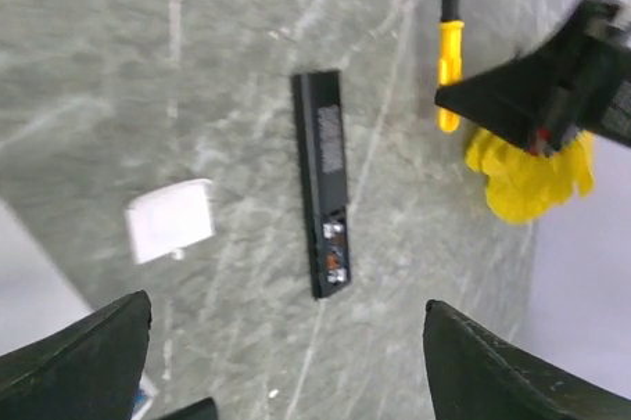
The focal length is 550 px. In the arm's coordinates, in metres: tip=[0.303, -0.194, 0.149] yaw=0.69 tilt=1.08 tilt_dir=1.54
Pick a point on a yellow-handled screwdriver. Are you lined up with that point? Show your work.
Yellow-handled screwdriver: pixel (450, 25)
Where the gripper would land, going straight down: (51, 252)
Gap right in the picture ≈ 0.303 m
Gap up in the picture ≈ 0.147 m
Picture right, in the arm's axes = (cos(yaw), sin(yaw)) = (cos(0.69), sin(0.69)) = (0.771, 0.637)
Picture up, in the arm's axes = (-sin(yaw), cos(yaw)) = (-0.637, 0.771)
Move = gap right × picture right + gap up × picture up = 0.303 × (0.771, 0.637) + 0.147 × (-0.637, 0.771) = (0.140, 0.306) m
Target = tip + move = (0.303, -0.194) + (0.140, 0.306) = (0.443, 0.112) m
Length of the move = √(0.140² + 0.306²) = 0.337 m
Lined up (within 0.02 m)? 0.337 ≥ 0.02, so no
